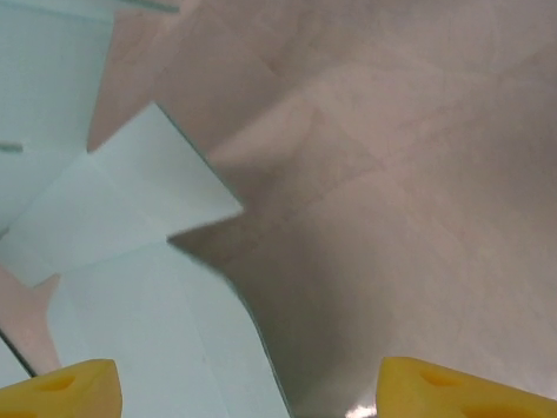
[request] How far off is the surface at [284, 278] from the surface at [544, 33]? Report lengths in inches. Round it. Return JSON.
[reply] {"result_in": 4}
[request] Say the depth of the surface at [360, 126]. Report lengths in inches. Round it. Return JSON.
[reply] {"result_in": 5}
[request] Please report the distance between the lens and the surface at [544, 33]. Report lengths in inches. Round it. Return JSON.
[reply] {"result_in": 4}
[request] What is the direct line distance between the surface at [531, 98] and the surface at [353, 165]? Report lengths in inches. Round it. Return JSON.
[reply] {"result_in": 2}
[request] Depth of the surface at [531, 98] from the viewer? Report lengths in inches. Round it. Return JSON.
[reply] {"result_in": 4}
